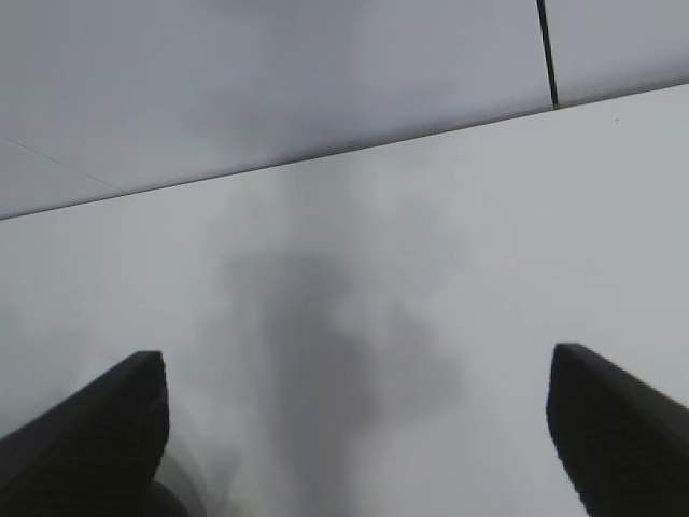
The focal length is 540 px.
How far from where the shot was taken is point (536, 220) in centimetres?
39.5

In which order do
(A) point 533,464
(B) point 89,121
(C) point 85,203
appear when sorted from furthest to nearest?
(C) point 85,203 > (B) point 89,121 > (A) point 533,464

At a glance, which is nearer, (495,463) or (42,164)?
(495,463)

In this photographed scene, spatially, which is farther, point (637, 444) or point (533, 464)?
point (533, 464)

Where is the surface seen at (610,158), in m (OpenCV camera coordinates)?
(0.194, -0.059, 0.395)

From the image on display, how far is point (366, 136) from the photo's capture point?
0.470m

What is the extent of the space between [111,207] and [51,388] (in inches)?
6.93

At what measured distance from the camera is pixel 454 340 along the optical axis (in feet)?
1.244

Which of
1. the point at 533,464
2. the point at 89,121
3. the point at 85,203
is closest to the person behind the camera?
the point at 533,464

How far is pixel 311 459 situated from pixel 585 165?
11.40 inches

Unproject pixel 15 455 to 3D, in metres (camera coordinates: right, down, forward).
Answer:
(-0.047, 0.030, 0.077)

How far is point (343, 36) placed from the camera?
354mm

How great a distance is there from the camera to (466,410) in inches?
14.09

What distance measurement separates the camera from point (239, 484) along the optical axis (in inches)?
15.32

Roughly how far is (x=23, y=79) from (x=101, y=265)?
197mm

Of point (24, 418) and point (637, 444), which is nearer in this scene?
point (637, 444)

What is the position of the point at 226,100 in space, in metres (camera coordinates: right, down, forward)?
(-0.089, -0.105, 0.409)

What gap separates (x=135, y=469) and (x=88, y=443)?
0.020 m

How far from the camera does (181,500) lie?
0.400 metres

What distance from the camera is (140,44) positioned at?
34.9 centimetres

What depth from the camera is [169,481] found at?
410mm

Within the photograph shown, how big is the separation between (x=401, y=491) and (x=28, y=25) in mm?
371
